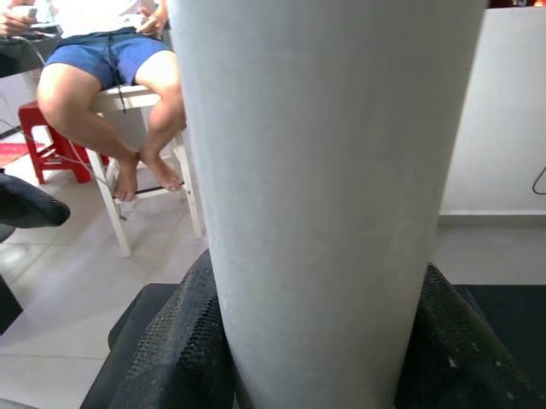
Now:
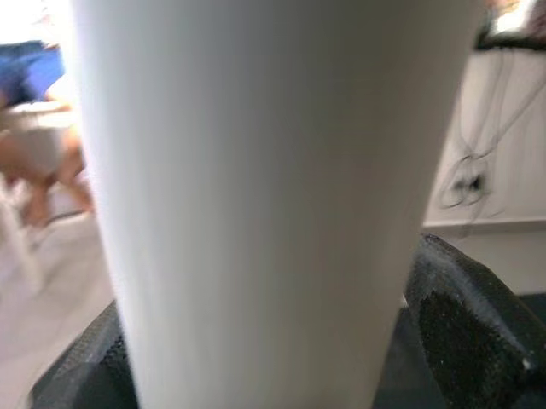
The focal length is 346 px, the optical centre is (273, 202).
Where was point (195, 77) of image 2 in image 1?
out of view
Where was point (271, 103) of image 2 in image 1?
out of view
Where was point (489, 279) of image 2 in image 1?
on the gripper
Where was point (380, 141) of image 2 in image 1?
out of view
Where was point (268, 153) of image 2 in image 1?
out of view
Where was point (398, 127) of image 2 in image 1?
out of view
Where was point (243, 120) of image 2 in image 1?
out of view
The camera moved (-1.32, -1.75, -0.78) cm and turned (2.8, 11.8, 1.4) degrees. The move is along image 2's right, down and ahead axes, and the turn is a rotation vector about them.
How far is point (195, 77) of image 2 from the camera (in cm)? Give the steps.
Match in image 1: out of view, so can't triangulate
Estimated depth: about 3.6 cm
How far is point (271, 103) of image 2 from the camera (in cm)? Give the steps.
Match in image 1: out of view, so can't triangulate
Estimated depth: about 3.7 cm
